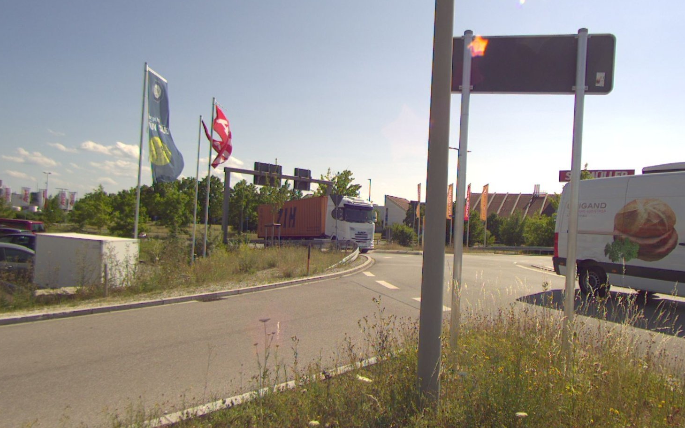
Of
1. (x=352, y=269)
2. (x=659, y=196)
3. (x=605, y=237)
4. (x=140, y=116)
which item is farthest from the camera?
(x=140, y=116)

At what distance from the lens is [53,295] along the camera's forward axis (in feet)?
34.4

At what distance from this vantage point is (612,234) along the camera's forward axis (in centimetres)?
959

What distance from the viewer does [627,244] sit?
9301mm

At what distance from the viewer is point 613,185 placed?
9757mm

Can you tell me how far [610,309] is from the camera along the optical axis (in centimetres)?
794

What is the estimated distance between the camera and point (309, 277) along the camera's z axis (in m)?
11.9

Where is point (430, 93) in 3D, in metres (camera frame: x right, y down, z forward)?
(0.60, -0.79, 3.14)

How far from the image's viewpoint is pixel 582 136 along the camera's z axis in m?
3.82

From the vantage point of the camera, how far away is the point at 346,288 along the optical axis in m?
10.1

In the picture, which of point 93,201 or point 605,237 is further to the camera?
point 93,201

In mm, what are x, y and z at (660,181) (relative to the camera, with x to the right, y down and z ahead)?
(6202, -614, 8791)

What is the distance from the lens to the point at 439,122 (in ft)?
10.2

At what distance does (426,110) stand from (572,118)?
1603 millimetres

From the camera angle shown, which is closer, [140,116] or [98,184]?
[140,116]

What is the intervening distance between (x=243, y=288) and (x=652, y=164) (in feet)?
28.9

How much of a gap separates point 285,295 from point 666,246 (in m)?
7.34

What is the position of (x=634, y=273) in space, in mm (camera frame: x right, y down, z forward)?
(5892, 1154, 9113)

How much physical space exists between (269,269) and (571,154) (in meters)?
11.0

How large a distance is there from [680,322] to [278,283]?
784 cm

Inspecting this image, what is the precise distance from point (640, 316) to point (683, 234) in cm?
199

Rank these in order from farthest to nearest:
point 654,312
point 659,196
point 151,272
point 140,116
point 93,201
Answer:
point 93,201 → point 140,116 → point 151,272 → point 659,196 → point 654,312

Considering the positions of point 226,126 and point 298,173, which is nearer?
point 226,126
